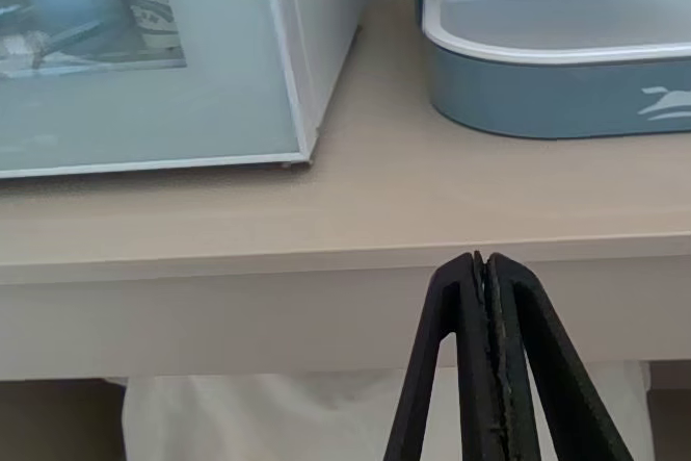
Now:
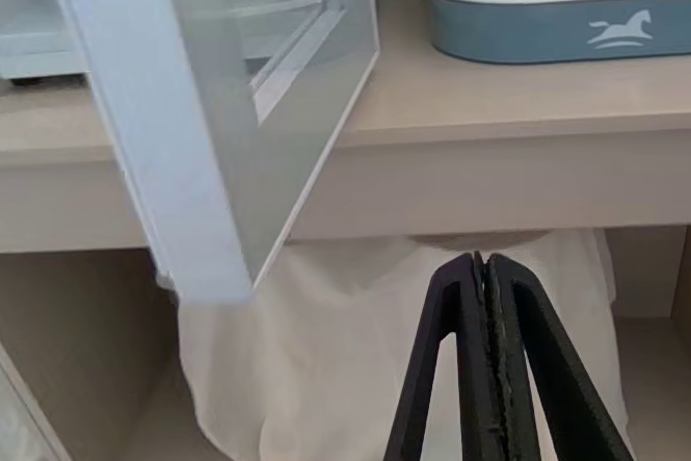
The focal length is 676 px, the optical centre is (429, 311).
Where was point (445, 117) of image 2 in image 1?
[451, 229]
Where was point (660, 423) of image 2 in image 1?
out of view
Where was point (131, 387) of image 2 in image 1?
out of view
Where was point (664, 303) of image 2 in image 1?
out of view
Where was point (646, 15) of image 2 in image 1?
out of view
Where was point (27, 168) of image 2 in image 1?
out of view
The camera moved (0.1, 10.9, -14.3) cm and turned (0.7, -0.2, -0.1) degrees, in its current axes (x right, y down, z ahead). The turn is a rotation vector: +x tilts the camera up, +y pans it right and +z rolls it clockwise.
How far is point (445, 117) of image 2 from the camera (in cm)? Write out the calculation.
Same point in image 1: (451, 229)
Lens distortion: small
Without the rotation = (451, 229) rotated by (-0.7, 0.2, 0.1) degrees = (453, 237)
Disparity in y = 237 − 117 = 120 px
Pixels from centre = 237 − 311 = -74 px
Depth = (focal length × move down − pixels from centre × move ahead) / disparity = (676 × 10.9 − (-74) × (-14.3)) / 120 = (7368.4 − 1058.2) / 120 = 6310.2 / 120 = 52.6 cm
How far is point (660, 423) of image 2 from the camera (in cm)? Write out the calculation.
Same point in image 1: out of view, so can't triangulate
Estimated depth ≈ 89.6 cm
